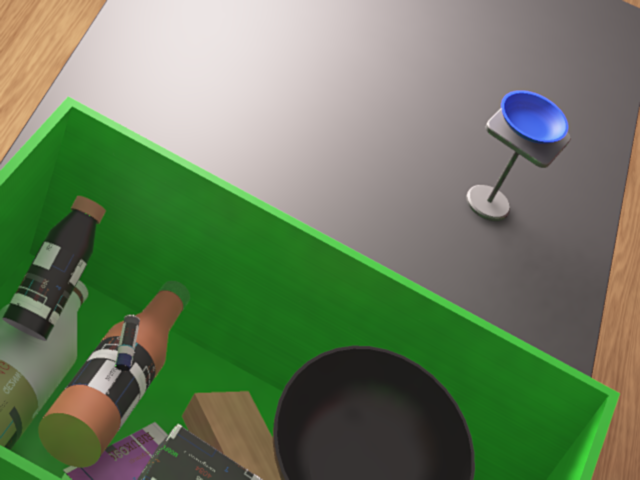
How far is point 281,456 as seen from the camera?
136.8 centimetres

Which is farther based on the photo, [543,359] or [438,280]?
[438,280]

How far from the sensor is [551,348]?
1843mm

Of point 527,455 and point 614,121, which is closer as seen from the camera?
point 527,455

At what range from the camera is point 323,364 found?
139.6cm

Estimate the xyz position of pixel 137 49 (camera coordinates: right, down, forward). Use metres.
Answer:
(-0.225, -0.235, 1.964)

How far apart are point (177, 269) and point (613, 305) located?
185.7cm

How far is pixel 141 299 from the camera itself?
1.66 meters

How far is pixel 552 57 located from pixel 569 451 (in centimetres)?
83.0

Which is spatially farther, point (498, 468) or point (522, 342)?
point (498, 468)

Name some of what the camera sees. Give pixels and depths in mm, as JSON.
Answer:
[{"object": "bowl", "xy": [534, 117], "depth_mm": 1901}]

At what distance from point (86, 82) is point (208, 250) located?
1.327 ft

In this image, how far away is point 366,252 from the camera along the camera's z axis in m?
1.85

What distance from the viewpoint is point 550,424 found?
1.55 meters

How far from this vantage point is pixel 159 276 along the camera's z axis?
1.63m

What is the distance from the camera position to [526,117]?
189.6cm

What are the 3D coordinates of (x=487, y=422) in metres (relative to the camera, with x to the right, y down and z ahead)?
(0.166, 0.181, 1.583)

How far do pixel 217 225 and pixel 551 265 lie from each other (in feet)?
1.78
